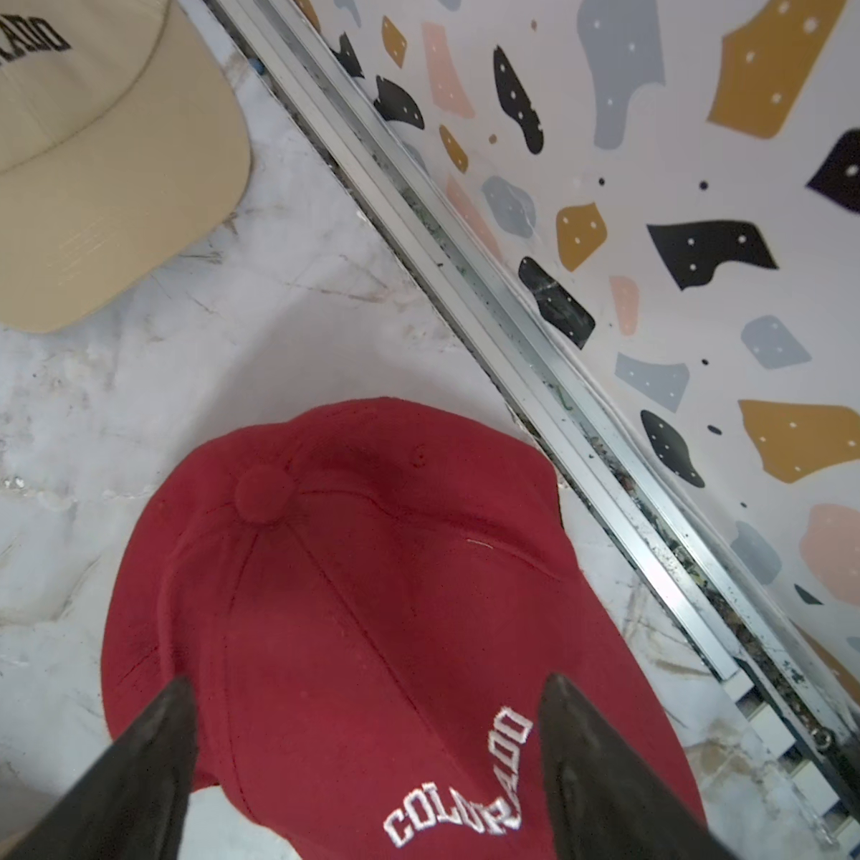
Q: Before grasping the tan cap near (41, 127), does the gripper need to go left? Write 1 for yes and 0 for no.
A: 1
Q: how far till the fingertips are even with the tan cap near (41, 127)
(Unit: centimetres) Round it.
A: Close to 19 cm.
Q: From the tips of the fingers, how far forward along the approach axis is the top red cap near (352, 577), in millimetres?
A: Roughly 45 mm.
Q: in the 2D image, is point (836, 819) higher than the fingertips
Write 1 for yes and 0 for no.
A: 0.
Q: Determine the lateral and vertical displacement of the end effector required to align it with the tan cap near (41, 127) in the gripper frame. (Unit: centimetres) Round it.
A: Move the gripper 15 cm to the left and 10 cm up.
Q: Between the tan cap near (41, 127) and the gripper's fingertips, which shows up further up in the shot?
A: The tan cap near (41, 127) is further up in the shot.
